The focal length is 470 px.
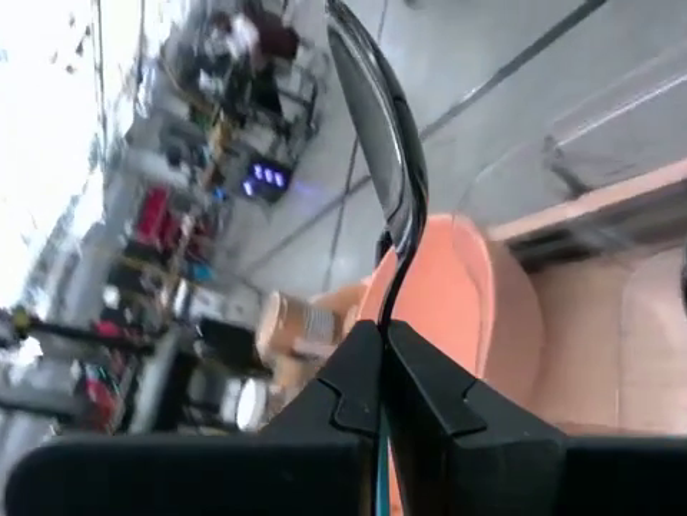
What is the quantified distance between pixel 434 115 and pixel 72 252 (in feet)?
10.86

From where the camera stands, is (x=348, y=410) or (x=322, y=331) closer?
(x=348, y=410)

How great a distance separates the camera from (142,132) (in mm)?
4208

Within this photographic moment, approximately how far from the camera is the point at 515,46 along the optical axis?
1.96 meters

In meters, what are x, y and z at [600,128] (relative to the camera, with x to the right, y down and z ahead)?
(0.097, -0.049, 0.175)

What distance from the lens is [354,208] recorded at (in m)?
3.07

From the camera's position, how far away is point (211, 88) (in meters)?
4.31

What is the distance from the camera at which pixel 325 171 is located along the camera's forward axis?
3885mm

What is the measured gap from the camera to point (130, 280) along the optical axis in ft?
13.92

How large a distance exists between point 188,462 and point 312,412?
1.20 inches

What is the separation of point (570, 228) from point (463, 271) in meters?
0.07

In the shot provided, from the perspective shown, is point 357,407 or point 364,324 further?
point 364,324

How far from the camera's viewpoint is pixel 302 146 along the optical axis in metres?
4.90

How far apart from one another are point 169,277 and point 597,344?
451.2 cm

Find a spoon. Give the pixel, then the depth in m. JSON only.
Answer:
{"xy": [379, 136], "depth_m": 0.106}

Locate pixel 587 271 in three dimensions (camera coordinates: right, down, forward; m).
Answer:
(0.142, 0.008, 0.271)

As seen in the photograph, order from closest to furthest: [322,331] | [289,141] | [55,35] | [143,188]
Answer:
[322,331]
[55,35]
[143,188]
[289,141]

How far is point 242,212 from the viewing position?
208.14 inches
